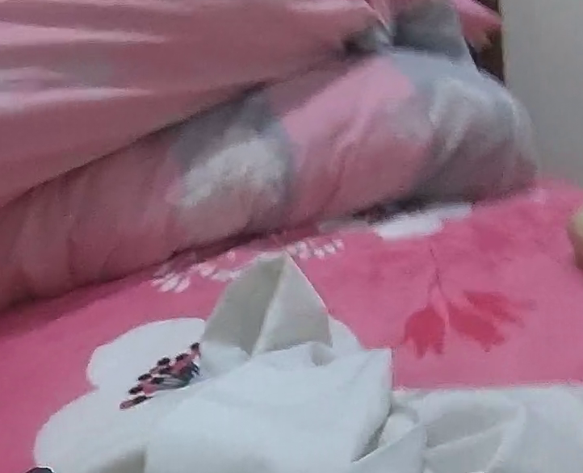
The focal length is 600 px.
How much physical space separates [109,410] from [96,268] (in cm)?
23.1

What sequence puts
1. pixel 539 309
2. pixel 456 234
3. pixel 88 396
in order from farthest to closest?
1. pixel 456 234
2. pixel 539 309
3. pixel 88 396

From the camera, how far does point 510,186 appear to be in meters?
0.83

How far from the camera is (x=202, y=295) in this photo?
57.2cm

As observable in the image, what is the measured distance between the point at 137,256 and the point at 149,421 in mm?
400

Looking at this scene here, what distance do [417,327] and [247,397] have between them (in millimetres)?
273

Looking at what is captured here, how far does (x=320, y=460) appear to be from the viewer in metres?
0.19

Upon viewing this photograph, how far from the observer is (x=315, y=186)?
69.1 cm

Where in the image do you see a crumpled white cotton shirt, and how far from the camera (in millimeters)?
(297, 449), 196 millimeters

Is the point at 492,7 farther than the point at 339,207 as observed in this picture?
Yes

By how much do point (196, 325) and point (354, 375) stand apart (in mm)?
274

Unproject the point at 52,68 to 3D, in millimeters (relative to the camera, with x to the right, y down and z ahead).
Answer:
(-209, -157, 503)

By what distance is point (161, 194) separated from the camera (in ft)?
2.01

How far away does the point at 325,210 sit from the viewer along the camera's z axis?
28.14 inches

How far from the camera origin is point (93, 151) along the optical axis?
0.57m

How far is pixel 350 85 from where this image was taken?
2.468ft

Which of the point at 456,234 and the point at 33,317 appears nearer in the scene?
the point at 33,317

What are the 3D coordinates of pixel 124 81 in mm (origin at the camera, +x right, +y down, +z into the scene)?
(-155, -151, 554)
